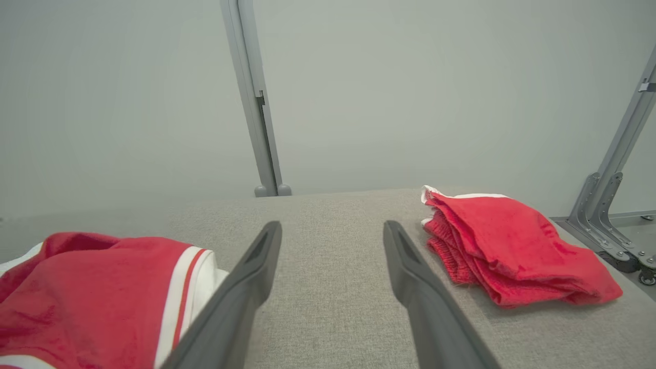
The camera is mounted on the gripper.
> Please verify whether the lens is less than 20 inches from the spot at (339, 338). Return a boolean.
True
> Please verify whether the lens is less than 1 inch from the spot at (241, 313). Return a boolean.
False
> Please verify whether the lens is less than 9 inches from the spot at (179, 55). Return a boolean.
False
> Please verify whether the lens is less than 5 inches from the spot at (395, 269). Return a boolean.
True
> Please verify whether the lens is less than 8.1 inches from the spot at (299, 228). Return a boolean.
False
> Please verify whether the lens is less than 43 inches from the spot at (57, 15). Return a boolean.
True
